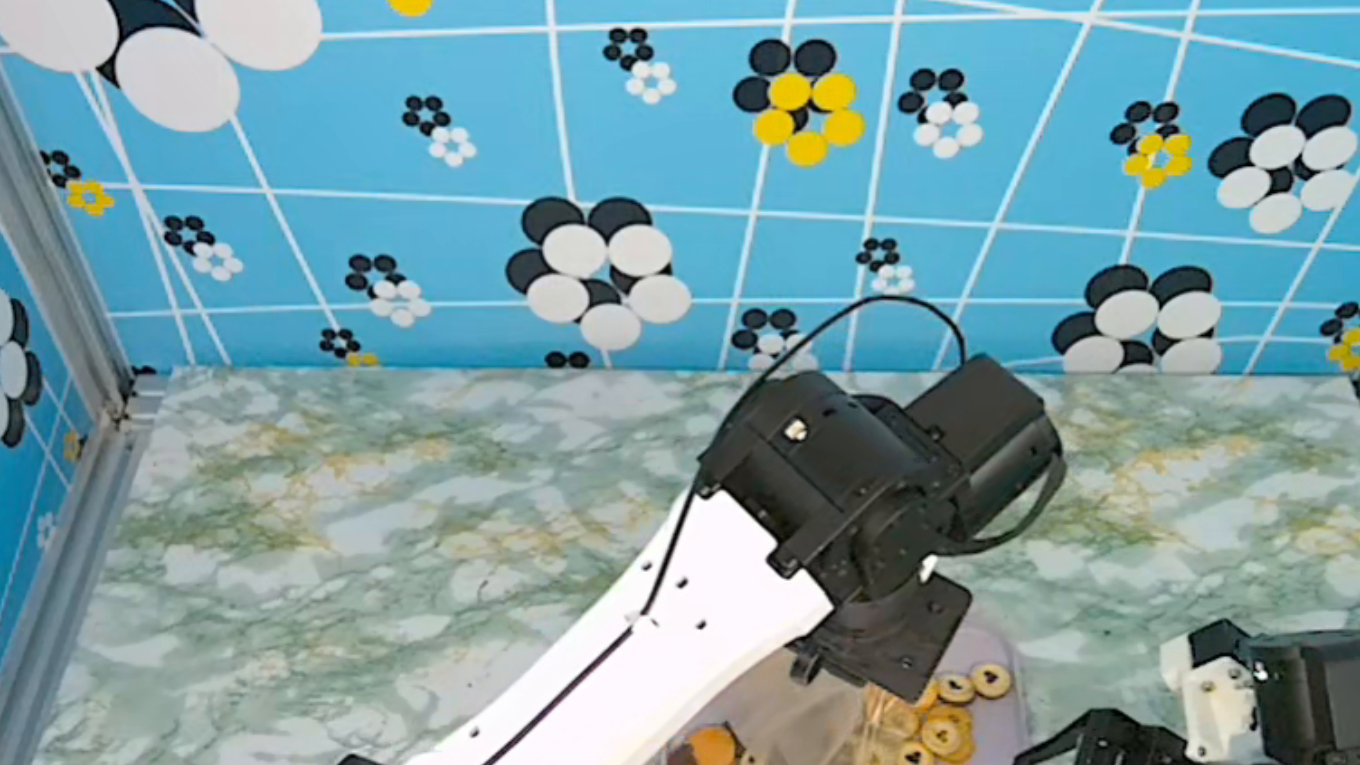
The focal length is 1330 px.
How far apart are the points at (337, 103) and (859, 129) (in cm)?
41.7
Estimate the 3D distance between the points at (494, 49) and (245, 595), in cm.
47.9
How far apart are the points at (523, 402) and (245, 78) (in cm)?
36.1
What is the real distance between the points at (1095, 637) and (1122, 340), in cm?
32.6
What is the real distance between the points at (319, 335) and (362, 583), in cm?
27.5
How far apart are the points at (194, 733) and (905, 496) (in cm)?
69.6
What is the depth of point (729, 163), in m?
1.100
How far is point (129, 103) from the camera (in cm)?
104.5
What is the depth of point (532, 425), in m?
1.201
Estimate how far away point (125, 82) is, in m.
1.031
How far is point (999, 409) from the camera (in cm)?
56.5
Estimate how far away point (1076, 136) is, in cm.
107.7
